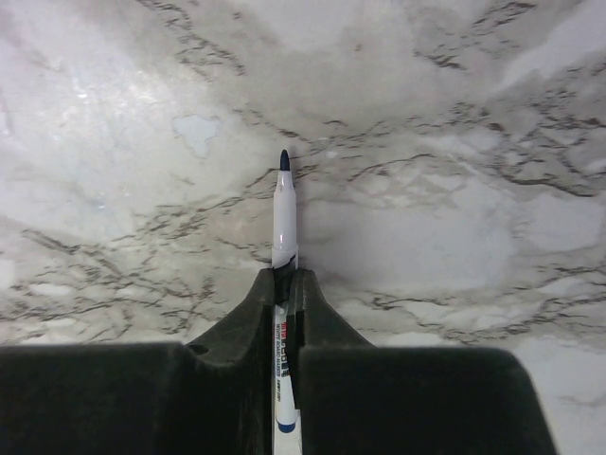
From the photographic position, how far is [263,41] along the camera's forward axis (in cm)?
11.8

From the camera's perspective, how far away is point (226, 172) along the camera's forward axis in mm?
136

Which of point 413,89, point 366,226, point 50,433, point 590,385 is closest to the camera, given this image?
point 50,433

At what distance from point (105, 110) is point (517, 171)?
5.76 inches

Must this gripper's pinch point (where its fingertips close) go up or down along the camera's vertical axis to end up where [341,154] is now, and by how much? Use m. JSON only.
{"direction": "up", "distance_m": 0.044}

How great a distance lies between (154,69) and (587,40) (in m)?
0.14

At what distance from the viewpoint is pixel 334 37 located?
0.12 meters

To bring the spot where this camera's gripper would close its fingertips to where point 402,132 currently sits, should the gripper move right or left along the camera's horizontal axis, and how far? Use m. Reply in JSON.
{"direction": "right", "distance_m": 0.040}

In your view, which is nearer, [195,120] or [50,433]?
[50,433]

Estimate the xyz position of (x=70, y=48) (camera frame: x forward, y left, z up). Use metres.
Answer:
(0.121, 0.077, 0.059)

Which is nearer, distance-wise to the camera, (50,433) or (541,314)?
(50,433)

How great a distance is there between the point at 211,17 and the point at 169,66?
2.1 cm

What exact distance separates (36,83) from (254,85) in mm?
75

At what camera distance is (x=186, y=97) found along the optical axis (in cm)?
12.6

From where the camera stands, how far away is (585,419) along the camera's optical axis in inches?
7.08

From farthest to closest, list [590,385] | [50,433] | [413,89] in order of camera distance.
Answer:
[590,385] > [413,89] > [50,433]

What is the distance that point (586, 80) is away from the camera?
0.388 feet

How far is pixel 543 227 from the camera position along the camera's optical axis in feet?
0.46

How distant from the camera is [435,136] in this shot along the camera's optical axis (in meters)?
0.13

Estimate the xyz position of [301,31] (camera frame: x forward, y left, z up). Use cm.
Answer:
(11.6, 0.1, 6.2)

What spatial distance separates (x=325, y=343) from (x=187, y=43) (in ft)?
0.34

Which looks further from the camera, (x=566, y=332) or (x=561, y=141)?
(x=566, y=332)

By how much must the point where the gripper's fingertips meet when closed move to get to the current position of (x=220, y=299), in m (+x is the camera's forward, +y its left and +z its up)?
(0.010, 0.029, -0.012)

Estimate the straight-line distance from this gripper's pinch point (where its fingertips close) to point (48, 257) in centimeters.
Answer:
10.1

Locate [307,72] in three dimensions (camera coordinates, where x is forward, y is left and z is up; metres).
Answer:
(0.121, -0.001, 0.051)

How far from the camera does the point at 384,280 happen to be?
5.99 inches

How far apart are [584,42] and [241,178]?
118mm
